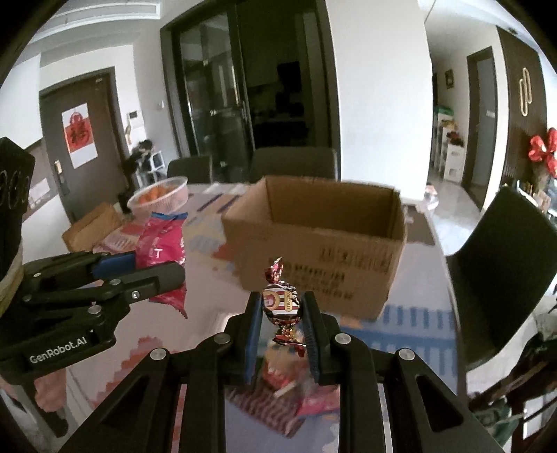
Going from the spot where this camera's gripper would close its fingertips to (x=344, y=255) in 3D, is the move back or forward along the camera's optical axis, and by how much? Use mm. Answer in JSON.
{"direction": "forward", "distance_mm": 99}

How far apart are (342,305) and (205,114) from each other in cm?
199.4

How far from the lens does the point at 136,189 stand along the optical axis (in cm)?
203.1

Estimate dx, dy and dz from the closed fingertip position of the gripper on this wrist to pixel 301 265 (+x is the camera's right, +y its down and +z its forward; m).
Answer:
(0.024, -0.006, 0.135)

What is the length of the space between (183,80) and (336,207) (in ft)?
6.796

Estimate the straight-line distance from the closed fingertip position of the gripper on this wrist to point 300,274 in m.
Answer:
0.149

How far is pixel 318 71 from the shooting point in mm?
1126

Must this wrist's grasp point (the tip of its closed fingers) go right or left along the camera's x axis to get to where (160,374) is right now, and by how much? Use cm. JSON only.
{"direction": "left", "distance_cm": 4.3}

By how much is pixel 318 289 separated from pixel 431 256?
280mm

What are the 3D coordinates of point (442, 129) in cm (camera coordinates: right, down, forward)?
(261.5, -179.3, 239.6)

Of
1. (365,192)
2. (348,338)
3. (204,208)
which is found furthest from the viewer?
(204,208)

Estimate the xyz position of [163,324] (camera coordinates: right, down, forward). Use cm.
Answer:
(-20.4, 14.7, 31.0)

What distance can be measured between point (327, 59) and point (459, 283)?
135.3 centimetres

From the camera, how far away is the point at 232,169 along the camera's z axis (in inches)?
74.11

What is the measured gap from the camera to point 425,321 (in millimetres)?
259

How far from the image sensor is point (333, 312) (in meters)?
0.304

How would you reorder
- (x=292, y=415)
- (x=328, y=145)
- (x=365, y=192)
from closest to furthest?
(x=292, y=415)
(x=365, y=192)
(x=328, y=145)

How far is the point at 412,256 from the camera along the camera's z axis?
381mm

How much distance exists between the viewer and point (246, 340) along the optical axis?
77 millimetres

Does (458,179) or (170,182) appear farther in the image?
(458,179)

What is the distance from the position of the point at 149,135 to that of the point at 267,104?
4.658ft

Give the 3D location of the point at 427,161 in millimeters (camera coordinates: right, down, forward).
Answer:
(923, -498, 1066)

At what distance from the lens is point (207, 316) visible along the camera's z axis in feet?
1.061

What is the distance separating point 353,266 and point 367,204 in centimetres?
14.1

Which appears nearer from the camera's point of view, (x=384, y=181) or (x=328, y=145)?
(x=384, y=181)

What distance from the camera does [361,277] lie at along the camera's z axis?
23.7cm

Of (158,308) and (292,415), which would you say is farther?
(158,308)
